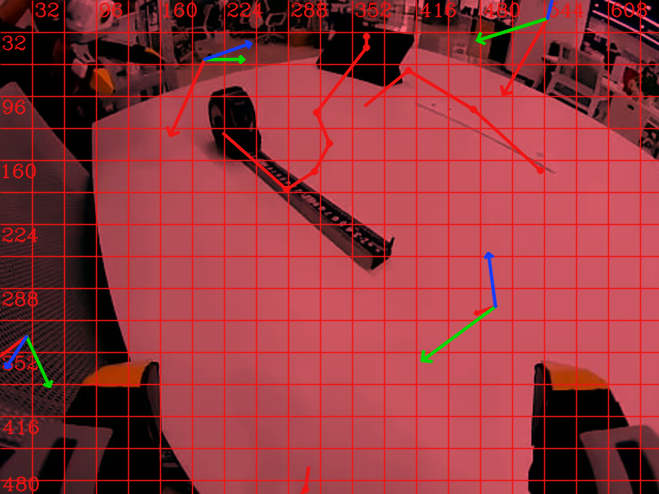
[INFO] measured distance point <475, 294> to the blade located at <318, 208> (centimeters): 16.9
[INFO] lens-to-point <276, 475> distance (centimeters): 15.3
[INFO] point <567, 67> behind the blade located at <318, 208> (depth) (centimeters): 159.9
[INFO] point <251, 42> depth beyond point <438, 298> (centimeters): 416.7
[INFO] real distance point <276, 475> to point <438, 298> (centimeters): 18.3
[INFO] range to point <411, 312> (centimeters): 24.1
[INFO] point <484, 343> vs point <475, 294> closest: point <484, 343>
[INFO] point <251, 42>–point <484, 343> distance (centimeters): 567.5
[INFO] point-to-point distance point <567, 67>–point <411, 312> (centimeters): 315.8
